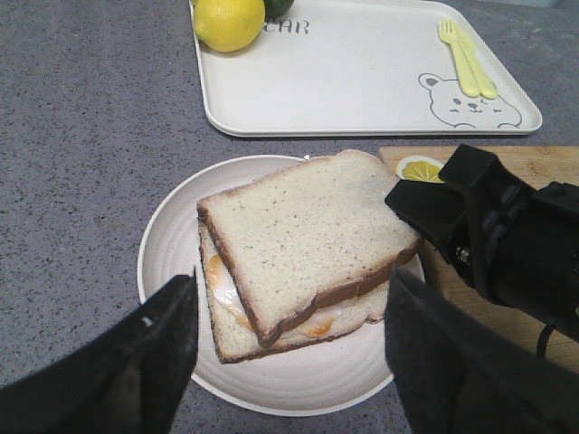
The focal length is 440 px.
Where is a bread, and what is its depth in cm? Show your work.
Pixel: (308, 237)
Endpoints: (231, 275), (384, 200)
Span in pixels = √((384 - 231)² + (275 - 200)²) = 170 px
Actual span ≈ 11.7 cm
Distance from the camera = focal length · actual span / span in pixels = 440 · 11.7 / 170 = 30.3 cm
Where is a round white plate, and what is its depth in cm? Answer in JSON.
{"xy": [327, 377], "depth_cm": 28.4}
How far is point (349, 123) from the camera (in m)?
0.450
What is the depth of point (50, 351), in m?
0.267
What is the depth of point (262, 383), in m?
0.274
